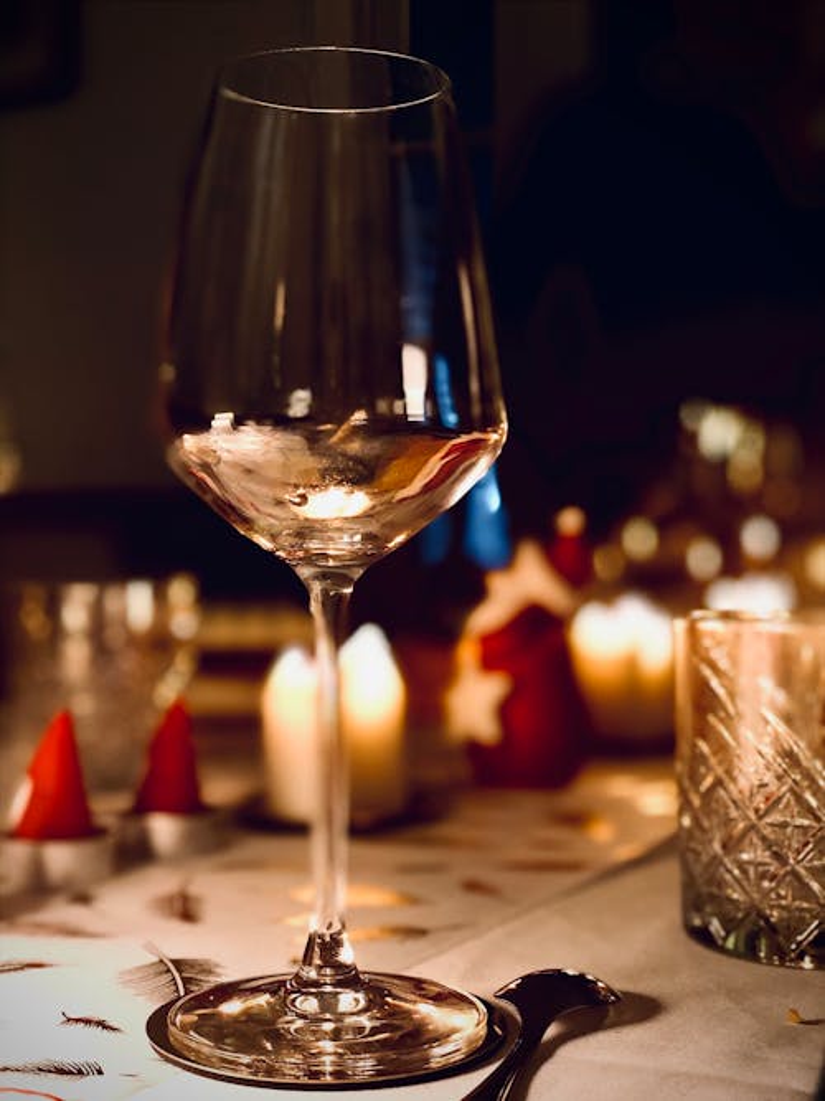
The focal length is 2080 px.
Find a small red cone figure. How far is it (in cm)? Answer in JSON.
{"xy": [55, 788], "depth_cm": 59.7}
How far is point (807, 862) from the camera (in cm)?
51.5
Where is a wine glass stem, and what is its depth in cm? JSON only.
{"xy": [330, 794], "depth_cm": 46.8}
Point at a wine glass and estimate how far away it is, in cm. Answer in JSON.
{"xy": [327, 459], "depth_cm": 46.0}
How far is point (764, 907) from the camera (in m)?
0.516
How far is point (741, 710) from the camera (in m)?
0.530
